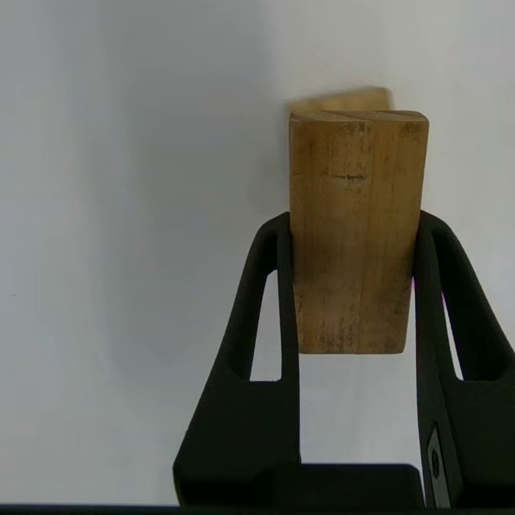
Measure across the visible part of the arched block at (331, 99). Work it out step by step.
Physical size ≈ 4.3 cm
Edges: (288, 102), (392, 97)
Apparent size = √((392 − 288)² + (102 − 97)²) = 104 px
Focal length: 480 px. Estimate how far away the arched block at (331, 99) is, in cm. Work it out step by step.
Depth = focal length × physical size / apparent size = 480 × 4.3 / 104 = 19.8 cm
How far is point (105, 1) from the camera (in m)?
0.180
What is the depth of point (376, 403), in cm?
24.0
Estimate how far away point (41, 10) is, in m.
0.179
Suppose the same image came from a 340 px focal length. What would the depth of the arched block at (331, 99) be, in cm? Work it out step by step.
Depth = focal length × physical size / apparent size = 340 × 4.3 / 104 = 14.1 cm
